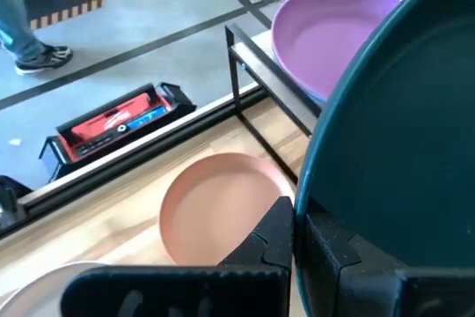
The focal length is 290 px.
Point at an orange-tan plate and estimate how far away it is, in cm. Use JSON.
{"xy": [223, 192], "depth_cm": 42.0}
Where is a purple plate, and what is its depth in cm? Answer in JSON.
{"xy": [321, 27], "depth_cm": 34.1}
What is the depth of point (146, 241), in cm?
37.8
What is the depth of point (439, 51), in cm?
12.2
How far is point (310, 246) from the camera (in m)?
0.08
